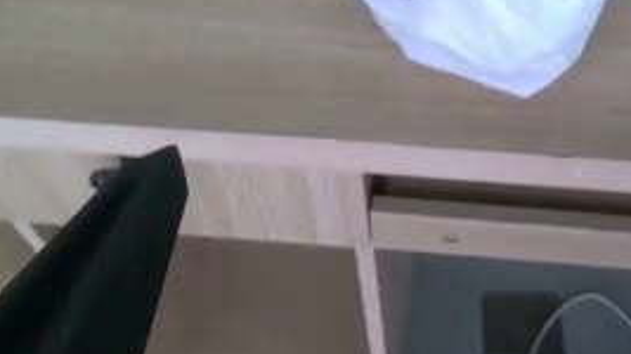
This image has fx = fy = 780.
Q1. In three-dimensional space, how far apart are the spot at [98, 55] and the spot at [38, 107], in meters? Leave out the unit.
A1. 0.048

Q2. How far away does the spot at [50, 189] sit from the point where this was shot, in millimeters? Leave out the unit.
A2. 548

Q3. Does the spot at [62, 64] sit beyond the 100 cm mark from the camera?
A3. No.

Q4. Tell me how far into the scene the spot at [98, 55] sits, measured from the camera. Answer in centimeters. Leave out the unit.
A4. 49.0

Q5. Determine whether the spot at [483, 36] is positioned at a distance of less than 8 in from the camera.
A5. No.

